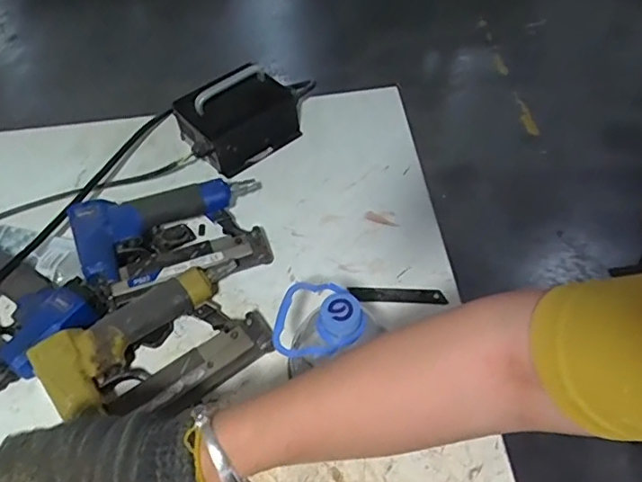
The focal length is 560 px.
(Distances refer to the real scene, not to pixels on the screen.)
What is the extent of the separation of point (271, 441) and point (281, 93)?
503mm

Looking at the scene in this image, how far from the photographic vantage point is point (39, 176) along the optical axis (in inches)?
28.74

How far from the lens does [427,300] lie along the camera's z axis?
57.5 cm

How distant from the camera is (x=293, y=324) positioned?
56.6 centimetres

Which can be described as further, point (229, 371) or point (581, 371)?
point (229, 371)

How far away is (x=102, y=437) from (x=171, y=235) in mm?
338

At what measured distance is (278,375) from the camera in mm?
530

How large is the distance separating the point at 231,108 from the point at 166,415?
0.38 meters

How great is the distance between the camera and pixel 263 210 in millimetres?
674

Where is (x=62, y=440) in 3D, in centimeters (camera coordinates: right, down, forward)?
(-15.5, 11.9, 33.3)

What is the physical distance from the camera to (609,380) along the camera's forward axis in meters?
0.26

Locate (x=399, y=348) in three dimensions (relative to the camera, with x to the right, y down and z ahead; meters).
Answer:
(0.047, 0.065, 0.335)

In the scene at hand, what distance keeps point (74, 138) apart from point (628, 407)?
29.17 inches

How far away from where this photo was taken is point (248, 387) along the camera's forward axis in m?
0.53

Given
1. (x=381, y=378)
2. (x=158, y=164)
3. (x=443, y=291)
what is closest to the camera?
(x=381, y=378)

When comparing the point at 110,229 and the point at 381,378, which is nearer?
the point at 381,378

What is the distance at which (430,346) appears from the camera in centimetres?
32.7

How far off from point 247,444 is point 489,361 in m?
0.15

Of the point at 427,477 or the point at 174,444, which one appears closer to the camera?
the point at 174,444

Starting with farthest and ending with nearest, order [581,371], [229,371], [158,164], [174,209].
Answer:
[158,164] → [174,209] → [229,371] → [581,371]

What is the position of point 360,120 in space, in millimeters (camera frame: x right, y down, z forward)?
(53, -161, 749)

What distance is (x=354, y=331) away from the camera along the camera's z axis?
0.43 metres

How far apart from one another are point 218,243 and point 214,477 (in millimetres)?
319
